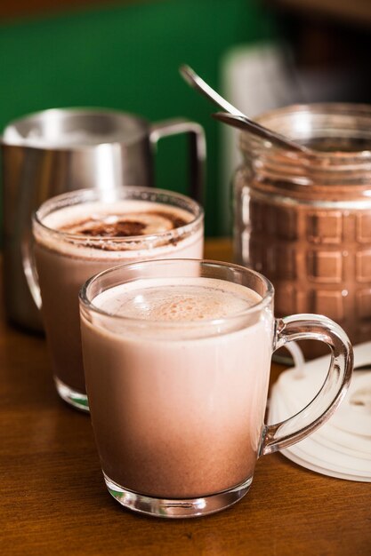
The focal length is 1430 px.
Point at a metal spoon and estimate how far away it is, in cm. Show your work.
Location: (237, 115)
Opposite edges: (179, 70), (309, 154)
Apparent size = √((309 − 179)² + (154 − 70)²) = 155 px
True size ≈ 7.7 cm
Distance from the camera = focal length × true size ÷ apparent size = 1430 × 7.7 ÷ 155 = 71.0 cm
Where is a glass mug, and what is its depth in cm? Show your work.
Location: (192, 382)
Opposite edges: (176, 515), (205, 262)
Apparent size = √((205 − 176)² + (515 − 262)²) = 255 px
True size ≈ 10.6 cm
Distance from the camera = focal length × true size ÷ apparent size = 1430 × 10.6 ÷ 255 = 59.4 cm
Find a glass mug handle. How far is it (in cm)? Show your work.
Location: (326, 389)
Opposite edges: (291, 444), (326, 318)
Apparent size = √((326 − 291)² + (444 − 318)²) = 131 px
True size ≈ 5.6 cm
Distance from the camera = focal length × true size ÷ apparent size = 1430 × 5.6 ÷ 131 = 61.1 cm
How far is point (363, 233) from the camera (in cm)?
73.1
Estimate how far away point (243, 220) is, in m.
0.777
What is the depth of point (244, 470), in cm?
60.5
